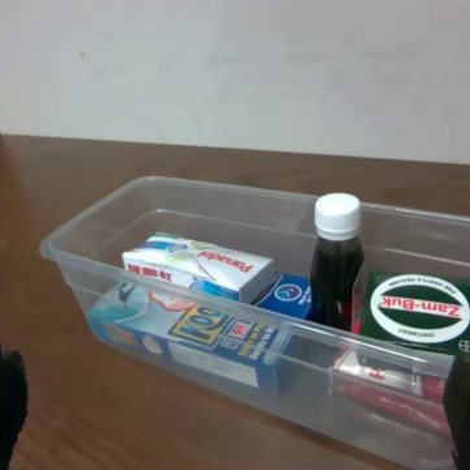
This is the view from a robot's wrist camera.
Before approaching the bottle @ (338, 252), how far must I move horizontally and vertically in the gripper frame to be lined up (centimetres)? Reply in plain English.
The sideways and vertical offset from the gripper's axis to the bottle @ (338, 252) is 6.7cm to the right and 5.6cm down.
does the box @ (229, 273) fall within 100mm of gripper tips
No.
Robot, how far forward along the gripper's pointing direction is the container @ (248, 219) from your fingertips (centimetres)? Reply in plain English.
Along the gripper's pointing direction, the container @ (248, 219) lies ahead of the fingertips by 26.3cm.
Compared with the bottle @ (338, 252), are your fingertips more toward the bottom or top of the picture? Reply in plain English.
The fingertips are closer to the bottom edge than the bottle @ (338, 252).
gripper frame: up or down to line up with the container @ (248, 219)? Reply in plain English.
In the gripper's frame, pointing straight at the container @ (248, 219) requires the gripper to move down.
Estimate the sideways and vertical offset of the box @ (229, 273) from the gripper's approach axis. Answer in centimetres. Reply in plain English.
Aligning the claw with the box @ (229, 273) in gripper coordinates takes 0.6cm to the left and 9.0cm down.
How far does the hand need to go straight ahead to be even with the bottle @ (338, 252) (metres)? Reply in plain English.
In the gripper's forward direction, the gap from the tips to the bottle @ (338, 252) measures 0.176m.
